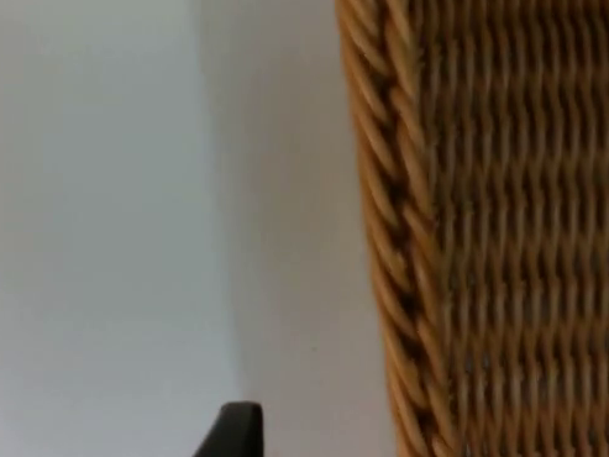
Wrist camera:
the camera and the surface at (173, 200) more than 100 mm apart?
yes
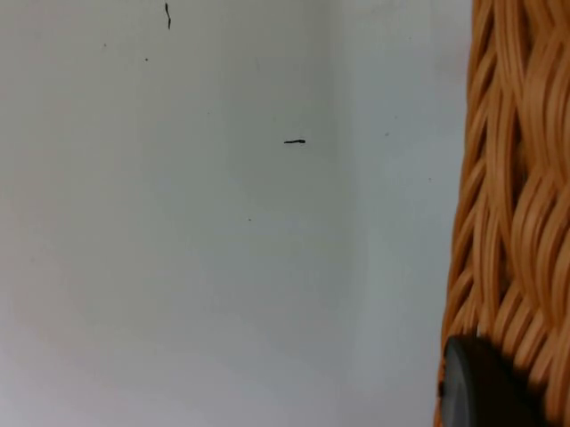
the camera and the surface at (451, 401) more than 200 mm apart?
no
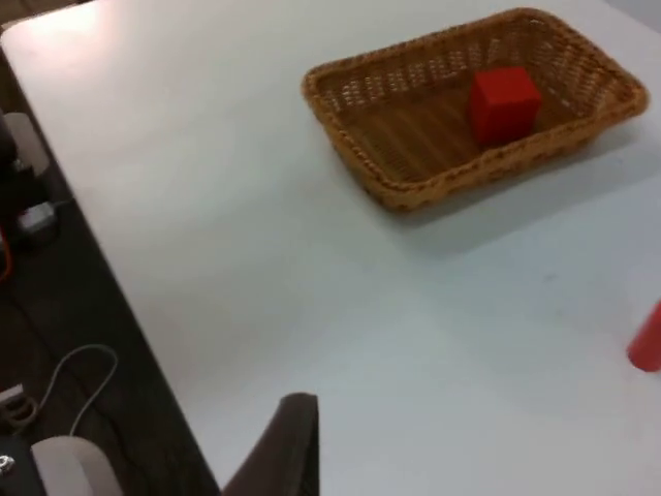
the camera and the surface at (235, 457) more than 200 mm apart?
yes
